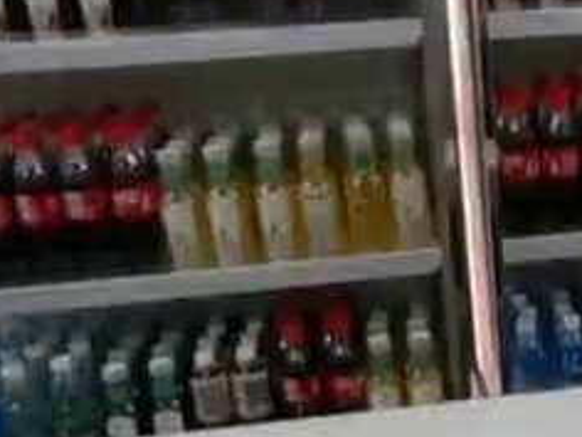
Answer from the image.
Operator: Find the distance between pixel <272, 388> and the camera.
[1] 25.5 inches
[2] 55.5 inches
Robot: 2
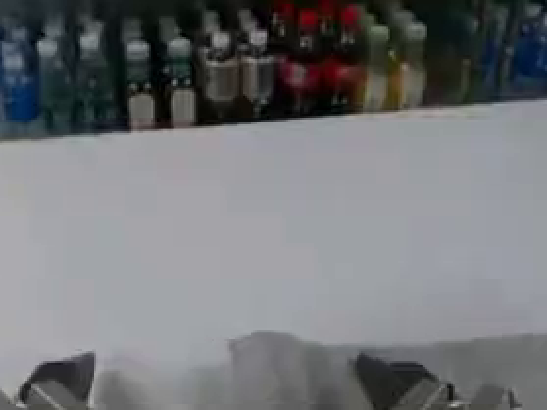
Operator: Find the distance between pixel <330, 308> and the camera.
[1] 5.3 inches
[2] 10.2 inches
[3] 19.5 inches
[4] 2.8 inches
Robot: 2
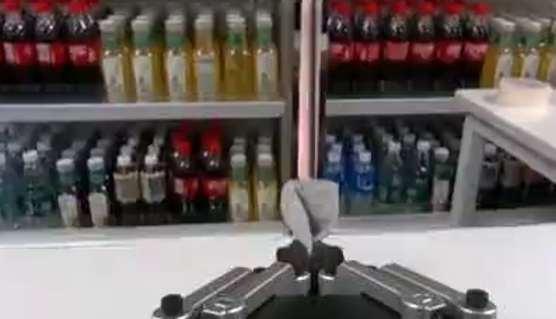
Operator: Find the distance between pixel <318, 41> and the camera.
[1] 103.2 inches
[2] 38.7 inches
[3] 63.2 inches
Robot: 2
